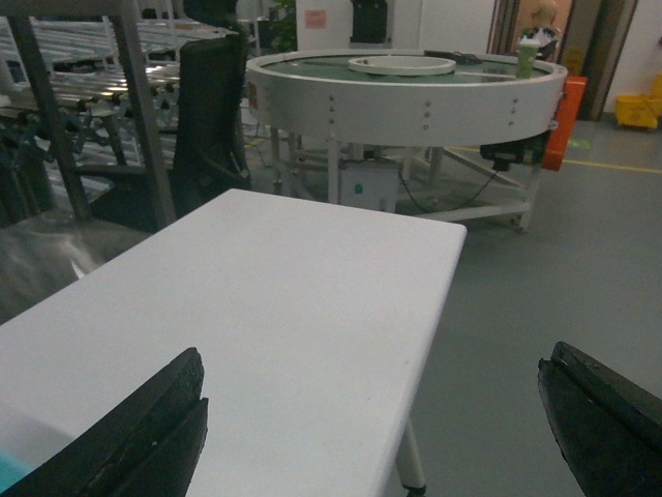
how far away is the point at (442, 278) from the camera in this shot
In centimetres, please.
It's roughly 60.2 cm from the lens.
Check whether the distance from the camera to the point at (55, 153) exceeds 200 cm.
no
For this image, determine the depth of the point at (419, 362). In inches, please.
About 18.1 in.
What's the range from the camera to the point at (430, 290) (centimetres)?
It's about 57.4 cm away.
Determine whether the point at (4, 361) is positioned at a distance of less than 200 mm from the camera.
no
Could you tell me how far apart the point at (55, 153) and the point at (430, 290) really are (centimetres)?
127.3 cm
